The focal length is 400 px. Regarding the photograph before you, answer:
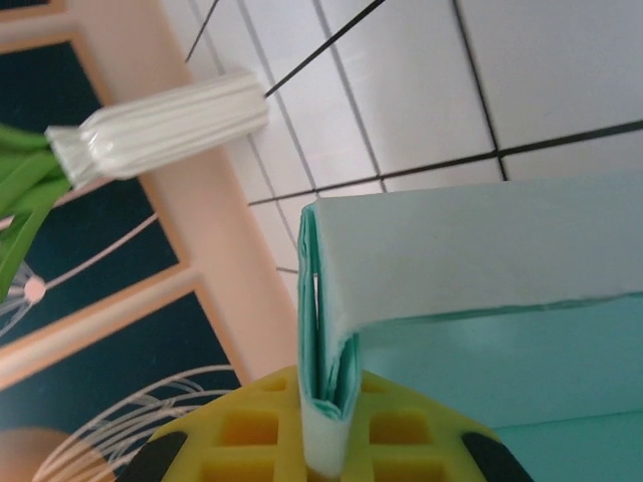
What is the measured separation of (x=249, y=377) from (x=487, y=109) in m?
0.522

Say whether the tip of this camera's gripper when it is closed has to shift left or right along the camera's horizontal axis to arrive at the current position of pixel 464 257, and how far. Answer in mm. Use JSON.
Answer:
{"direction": "right", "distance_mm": 23}

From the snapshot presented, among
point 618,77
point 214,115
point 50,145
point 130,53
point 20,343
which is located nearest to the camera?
point 618,77

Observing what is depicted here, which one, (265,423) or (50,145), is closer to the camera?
(265,423)

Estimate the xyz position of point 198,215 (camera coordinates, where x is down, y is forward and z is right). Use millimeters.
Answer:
(-39, 558, -170)

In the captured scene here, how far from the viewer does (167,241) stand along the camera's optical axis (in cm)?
54.2

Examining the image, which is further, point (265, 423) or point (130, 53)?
point (130, 53)

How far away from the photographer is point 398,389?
7.9 centimetres

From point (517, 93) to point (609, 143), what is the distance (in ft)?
0.146

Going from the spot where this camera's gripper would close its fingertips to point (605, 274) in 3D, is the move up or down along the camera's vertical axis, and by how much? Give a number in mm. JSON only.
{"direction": "up", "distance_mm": 29}

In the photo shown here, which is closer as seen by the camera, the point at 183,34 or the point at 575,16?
the point at 575,16

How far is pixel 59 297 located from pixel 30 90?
0.821 ft

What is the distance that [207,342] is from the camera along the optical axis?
1.877 ft

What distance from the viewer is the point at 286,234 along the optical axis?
1.601 feet

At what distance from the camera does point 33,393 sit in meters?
0.477

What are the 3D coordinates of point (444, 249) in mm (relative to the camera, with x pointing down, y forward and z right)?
(1, 68, 21)

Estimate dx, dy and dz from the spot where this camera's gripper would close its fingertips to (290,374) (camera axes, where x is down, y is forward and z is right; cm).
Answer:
(-0.6, -0.9, -0.8)

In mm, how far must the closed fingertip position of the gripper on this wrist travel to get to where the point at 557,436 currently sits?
95

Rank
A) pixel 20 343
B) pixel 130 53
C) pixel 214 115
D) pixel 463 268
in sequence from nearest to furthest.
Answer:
1. pixel 463 268
2. pixel 214 115
3. pixel 20 343
4. pixel 130 53

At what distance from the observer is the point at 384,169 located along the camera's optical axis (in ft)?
0.932

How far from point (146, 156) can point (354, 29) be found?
7.77 inches

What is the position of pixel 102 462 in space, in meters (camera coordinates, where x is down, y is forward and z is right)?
(0.287, 0.514, -0.283)

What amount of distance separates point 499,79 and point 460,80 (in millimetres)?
22

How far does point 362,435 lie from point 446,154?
7.87 inches

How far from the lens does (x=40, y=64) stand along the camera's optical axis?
0.471 metres

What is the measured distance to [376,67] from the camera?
247 mm

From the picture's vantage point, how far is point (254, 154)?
0.459 m
